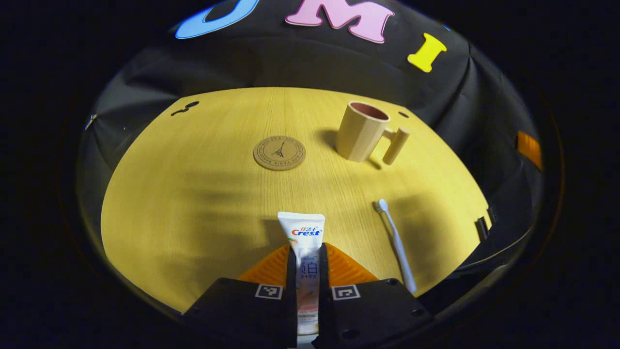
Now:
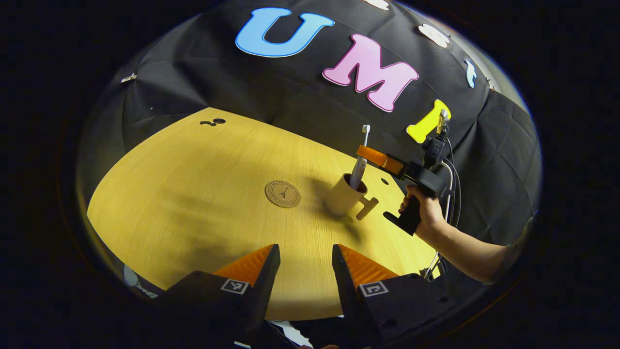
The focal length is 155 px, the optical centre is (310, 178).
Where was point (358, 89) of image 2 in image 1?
[335, 26]
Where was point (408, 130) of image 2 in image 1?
[409, 59]
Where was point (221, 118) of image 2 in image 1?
[193, 101]
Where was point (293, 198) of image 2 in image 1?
[295, 154]
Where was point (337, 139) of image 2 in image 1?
[334, 81]
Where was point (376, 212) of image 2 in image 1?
[408, 153]
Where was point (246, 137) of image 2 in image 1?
[224, 106]
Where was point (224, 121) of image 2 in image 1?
[197, 103]
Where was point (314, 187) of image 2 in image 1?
[320, 132]
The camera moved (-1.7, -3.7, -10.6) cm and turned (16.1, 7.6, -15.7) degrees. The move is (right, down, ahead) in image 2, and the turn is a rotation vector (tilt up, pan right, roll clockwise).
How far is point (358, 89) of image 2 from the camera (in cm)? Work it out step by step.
In image 1: (335, 26)
Lens distortion: too large to triangulate
Depth ~ 50.0 cm
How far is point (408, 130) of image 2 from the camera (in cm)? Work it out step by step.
In image 1: (409, 59)
Lens distortion: too large to triangulate
Depth ~ 62.2 cm
